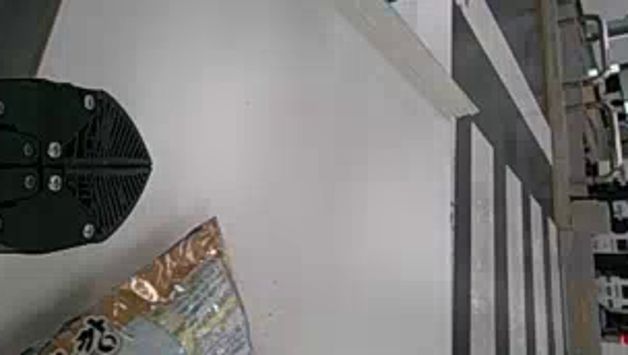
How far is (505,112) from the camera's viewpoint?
435.0cm

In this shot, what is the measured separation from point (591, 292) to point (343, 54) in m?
7.884

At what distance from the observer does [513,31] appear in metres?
5.040

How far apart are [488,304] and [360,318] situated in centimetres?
319.3

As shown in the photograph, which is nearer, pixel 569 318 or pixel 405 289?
pixel 405 289

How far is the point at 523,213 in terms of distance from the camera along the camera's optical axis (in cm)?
455.4

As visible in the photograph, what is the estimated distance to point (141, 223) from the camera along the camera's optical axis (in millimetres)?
266

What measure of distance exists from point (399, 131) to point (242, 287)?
0.328 m

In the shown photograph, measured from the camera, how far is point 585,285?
6.718 m

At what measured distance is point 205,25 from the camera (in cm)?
32.4

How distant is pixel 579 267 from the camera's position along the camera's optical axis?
6.549 meters

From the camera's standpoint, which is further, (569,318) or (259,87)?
(569,318)

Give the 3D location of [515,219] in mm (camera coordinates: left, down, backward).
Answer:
(-1820, 381, -4218)

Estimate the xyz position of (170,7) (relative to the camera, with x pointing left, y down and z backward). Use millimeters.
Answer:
(99, -118, -299)

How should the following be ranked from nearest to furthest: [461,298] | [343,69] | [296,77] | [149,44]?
1. [149,44]
2. [296,77]
3. [343,69]
4. [461,298]

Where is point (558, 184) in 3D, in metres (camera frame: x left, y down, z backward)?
(-3.231, 0.088, -6.165)

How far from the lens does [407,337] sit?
0.542 metres

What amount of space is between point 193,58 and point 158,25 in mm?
34

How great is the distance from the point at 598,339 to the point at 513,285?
4.089 m

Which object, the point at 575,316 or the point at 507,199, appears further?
the point at 575,316

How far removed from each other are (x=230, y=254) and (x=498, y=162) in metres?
4.004

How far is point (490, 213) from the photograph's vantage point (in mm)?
3620

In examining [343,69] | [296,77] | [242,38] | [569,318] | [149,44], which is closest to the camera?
[149,44]
